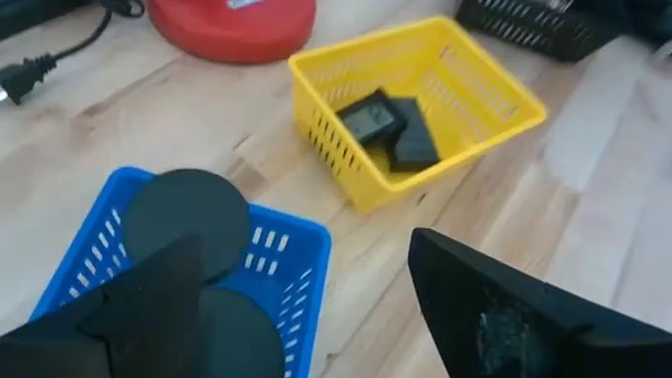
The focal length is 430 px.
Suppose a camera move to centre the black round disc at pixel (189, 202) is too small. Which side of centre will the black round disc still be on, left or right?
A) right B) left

B

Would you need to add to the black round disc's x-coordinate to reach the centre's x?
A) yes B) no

A

